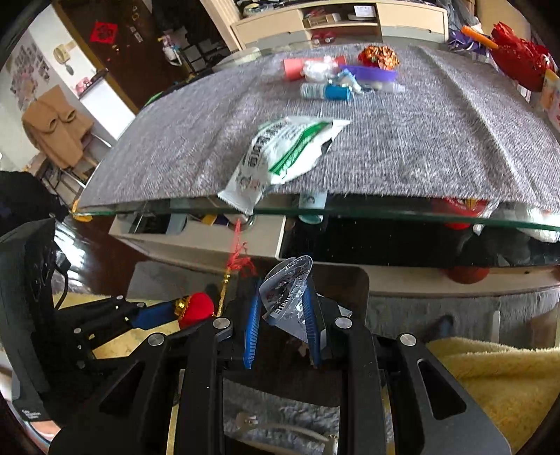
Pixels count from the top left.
Prompt: the camera and the blue tube seen at [327, 91] more than 350 mm apart? (Use None if it's out of view.)
Response: no

Prompt: Give me the depth of point [391, 352].
Response: 66 mm

